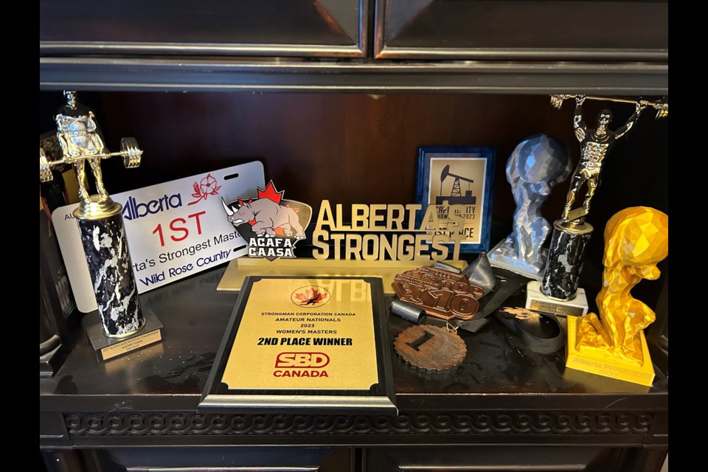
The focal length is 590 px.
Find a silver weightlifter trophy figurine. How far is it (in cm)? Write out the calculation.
Location: (99, 224)
Edge pixels: (72, 91), (125, 350)
Size in the image = √((125 - 72)² + (350 - 91)²) = 264 px
True size ≈ 29.2 cm
Distance = focal length × true size / size in the image = 590 × 29.2 / 264 = 65.3 cm
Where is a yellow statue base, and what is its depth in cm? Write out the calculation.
Location: (320, 268)
Edge pixels: (225, 273), (466, 264)
Size in the image = √((466 - 225)² + (273 - 264)²) = 241 px
True size ≈ 34.4 cm
Distance = focal length × true size / size in the image = 590 × 34.4 / 241 = 84.2 cm
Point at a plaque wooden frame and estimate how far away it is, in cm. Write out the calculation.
Location: (304, 397)
Edge pixels: (206, 380), (389, 360)
Size in the image = √((389 - 206)² + (380 - 360)²) = 184 px
True size ≈ 19.6 cm
Distance = focal length × true size / size in the image = 590 × 19.6 / 184 = 62.8 cm
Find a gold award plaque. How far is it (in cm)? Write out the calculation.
Location: (304, 337)
Edge pixels: (228, 353), (373, 324)
Size in the image = √((373 - 228)² + (353 - 324)²) = 148 px
True size ≈ 17.5 cm
Distance = focal length × true size / size in the image = 590 × 17.5 / 148 = 69.8 cm
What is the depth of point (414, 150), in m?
0.859
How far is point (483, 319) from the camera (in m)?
0.735
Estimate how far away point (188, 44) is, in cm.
53.8
